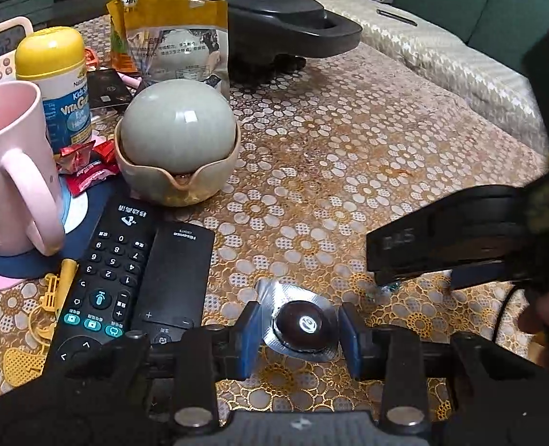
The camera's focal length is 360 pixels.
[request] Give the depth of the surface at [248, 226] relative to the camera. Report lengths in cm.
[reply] Estimated at 26.1 centimetres.
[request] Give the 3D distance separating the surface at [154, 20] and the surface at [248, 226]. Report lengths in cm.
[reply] About 17.6 centimetres.
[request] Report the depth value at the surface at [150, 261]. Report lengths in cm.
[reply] Roughly 20.4 centimetres from the viewpoint.
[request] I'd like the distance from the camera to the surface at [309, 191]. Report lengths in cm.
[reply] The camera is 29.8 centimetres from the surface at [309, 191].
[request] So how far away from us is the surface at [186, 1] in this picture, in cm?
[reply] 22.6 centimetres, roughly.
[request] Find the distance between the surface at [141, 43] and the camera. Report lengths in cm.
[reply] The surface at [141, 43] sits about 25.0 centimetres away.
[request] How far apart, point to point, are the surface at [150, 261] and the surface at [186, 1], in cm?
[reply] Around 18.6 centimetres.
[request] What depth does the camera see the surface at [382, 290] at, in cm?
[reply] About 23.7 centimetres.
